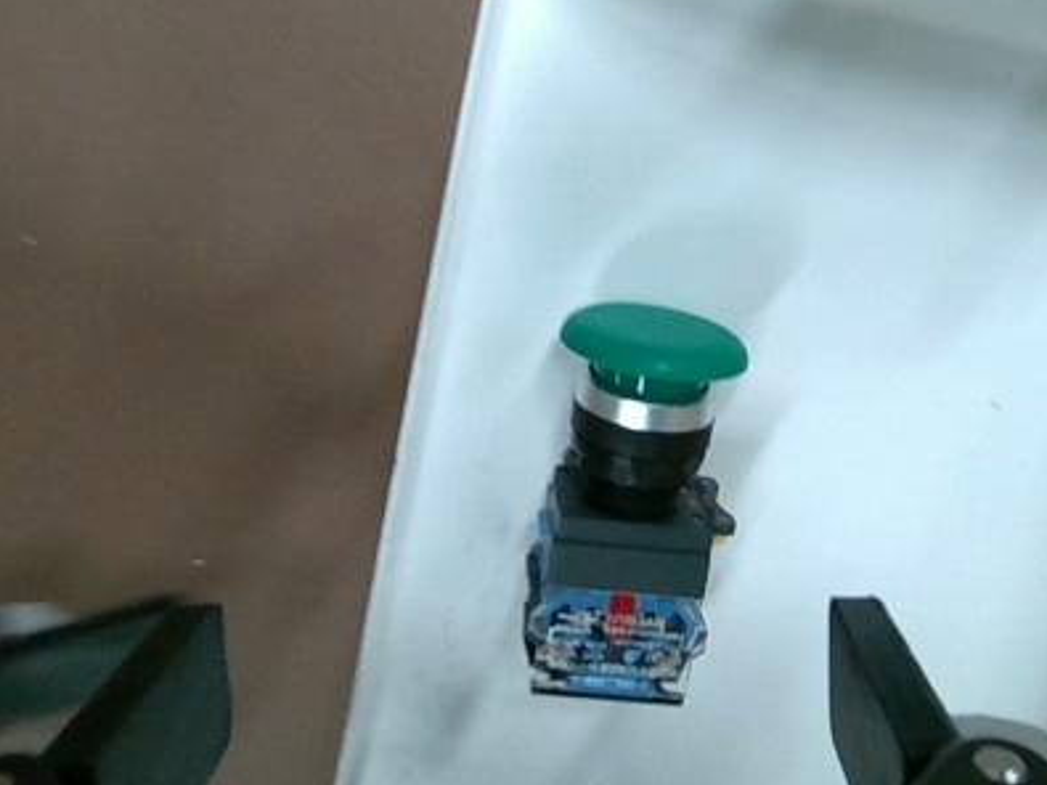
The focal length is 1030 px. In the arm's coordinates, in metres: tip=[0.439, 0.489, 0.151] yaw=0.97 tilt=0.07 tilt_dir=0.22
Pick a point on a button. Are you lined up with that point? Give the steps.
Button: pixel (637, 491)
Going straight down, the gripper lands at: (529, 447)
Error right in the image ≈ 0.022 m
Error up in the image ≈ -0.001 m
Image right, in the arm's axes = (cos(yaw), sin(yaw)) = (cos(0.97), sin(0.97)) = (0.565, 0.825)
Image up, in the arm's axes = (-sin(yaw), cos(yaw)) = (-0.825, 0.565)
Move = error right × image right + error up × image up = 0.022 × (0.565, 0.825) + (-0.001) × (-0.825, 0.565) = (0.013, 0.018) m
New position = tip + move = (0.439, 0.489) + (0.013, 0.018) = (0.452, 0.507) m
Length of the move = √(0.013² + 0.018²) = 0.022 m
Lined up (within 0.02 m)? 0.022 ≥ 0.02, so no
